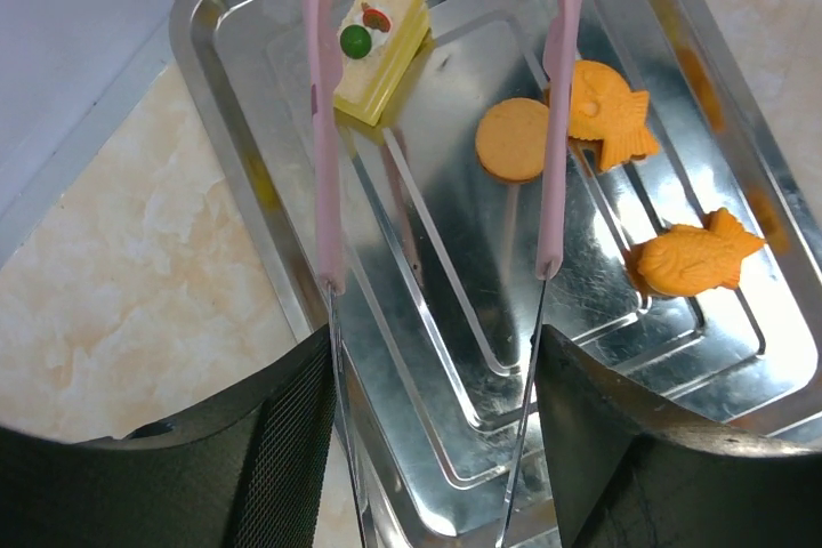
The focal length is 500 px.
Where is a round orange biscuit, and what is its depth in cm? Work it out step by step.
Pixel: (513, 139)
Opposite edges: (507, 182), (514, 98)
Size in pixels = √((514 − 507)² + (182 − 98)²) = 84 px
Actual size ≈ 4.3 cm
Distance from the camera = focal length × actual size ÷ size in pixels = 500 × 4.3 ÷ 84 = 25.6 cm
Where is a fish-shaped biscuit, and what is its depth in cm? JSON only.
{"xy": [613, 109], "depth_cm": 24.3}
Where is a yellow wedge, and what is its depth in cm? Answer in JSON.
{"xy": [377, 57], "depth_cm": 23.0}
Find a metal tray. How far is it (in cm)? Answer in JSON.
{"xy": [459, 285], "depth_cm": 25.9}
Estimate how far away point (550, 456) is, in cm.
12.6
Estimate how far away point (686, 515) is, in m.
0.061
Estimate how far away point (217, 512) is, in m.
0.065
